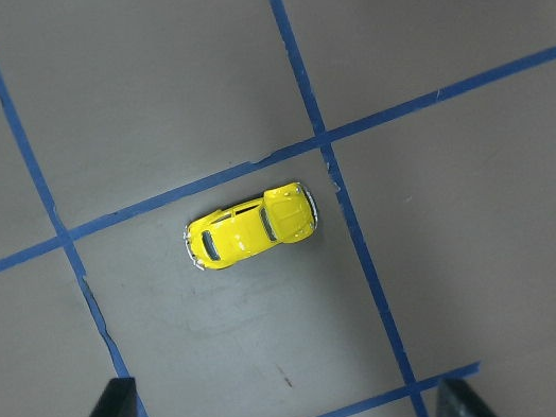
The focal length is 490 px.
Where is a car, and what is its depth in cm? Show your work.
Position in the image: (231, 235)
Opposite edges: (242, 202), (259, 251)
Span in the image = sqrt((259 - 242)^2 + (251 - 202)^2) = 52 px
Actual span ≈ 4.2 cm
Depth = focal length * actual span / span in the image = 490 * 4.2 / 52 = 39.6 cm
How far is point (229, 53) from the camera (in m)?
0.380
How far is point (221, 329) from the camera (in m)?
0.418
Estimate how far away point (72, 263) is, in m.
0.410
